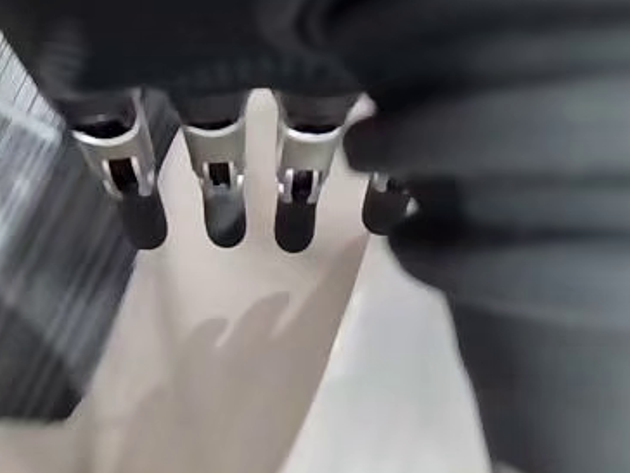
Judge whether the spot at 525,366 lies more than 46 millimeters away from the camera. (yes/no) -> Yes
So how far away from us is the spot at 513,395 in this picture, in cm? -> 7.0
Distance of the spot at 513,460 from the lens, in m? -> 0.074
